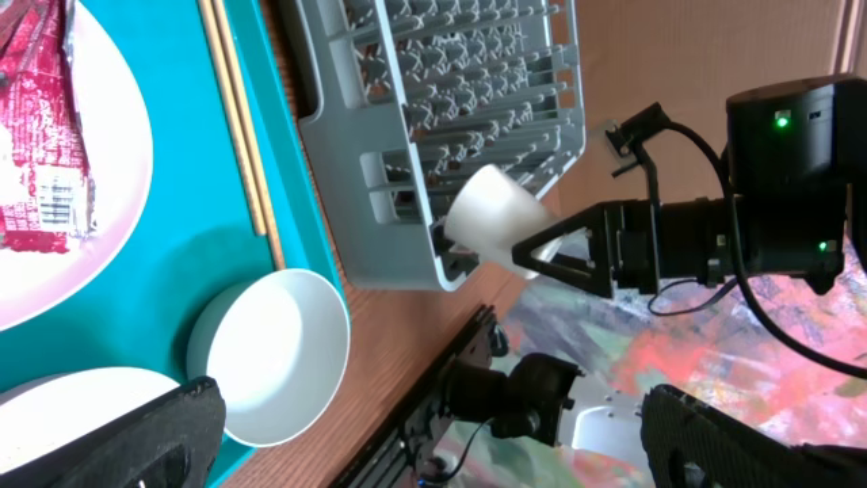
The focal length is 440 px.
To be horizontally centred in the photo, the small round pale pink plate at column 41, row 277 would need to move right.
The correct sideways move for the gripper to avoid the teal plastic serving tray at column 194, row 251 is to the right.
